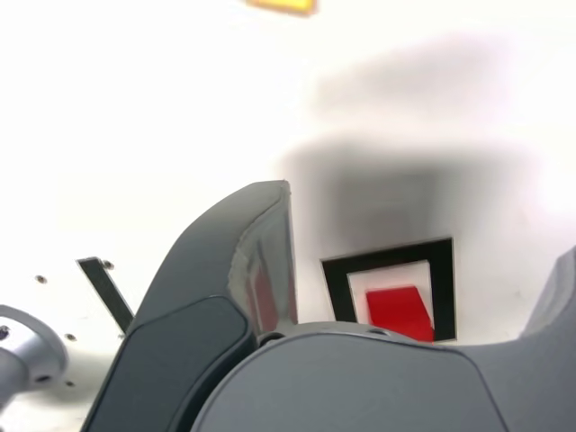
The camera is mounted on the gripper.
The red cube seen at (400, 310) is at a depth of 253 mm.
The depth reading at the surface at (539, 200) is 236 mm.
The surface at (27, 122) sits 229 mm from the camera.
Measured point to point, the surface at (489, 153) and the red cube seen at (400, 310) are 122 mm apart.
